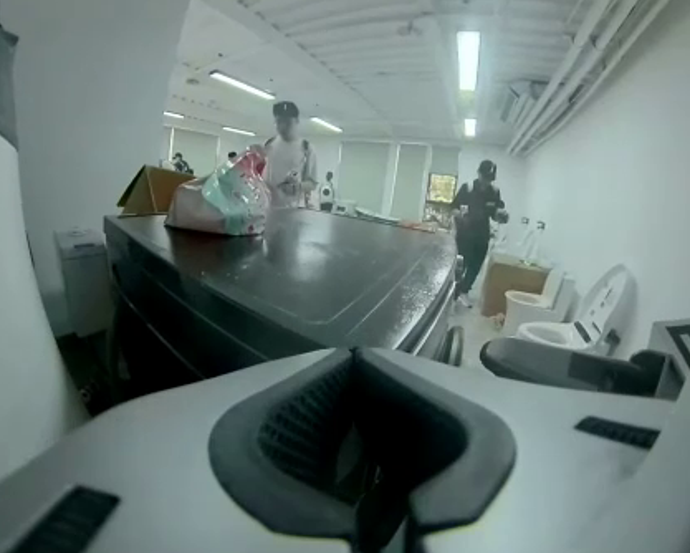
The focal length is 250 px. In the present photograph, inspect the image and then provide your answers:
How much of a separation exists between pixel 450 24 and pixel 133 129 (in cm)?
262.7

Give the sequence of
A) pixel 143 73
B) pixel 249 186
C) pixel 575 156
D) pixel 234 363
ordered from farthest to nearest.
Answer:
pixel 575 156 > pixel 143 73 > pixel 249 186 > pixel 234 363

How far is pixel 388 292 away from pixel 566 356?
0.524 feet

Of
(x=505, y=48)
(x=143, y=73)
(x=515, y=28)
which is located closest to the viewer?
(x=143, y=73)

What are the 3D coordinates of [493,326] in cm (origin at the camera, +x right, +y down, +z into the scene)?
(164.4, 61.3, 259.0)

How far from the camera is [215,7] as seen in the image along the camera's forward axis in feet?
4.251

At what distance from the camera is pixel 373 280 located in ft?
0.910

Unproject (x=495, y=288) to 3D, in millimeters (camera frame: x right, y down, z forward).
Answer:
(1717, 193, 2649)

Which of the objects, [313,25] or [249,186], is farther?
[313,25]

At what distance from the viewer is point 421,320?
0.664 feet

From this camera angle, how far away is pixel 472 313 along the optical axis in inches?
114.84

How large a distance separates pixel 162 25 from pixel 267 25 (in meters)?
1.693

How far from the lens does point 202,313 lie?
8.55 inches

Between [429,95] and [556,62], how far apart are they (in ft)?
6.855

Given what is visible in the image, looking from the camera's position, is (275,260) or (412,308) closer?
(412,308)

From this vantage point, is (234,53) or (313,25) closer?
(313,25)

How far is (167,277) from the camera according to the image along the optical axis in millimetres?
239

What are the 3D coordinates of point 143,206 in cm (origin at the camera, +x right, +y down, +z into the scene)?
(-73.3, -22.3, 74.0)

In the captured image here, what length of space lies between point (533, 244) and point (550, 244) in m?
0.494

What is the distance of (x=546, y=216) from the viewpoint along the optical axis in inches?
121.57

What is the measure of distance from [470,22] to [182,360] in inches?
111.06

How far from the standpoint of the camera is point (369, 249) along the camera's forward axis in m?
0.416

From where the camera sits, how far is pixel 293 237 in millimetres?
432
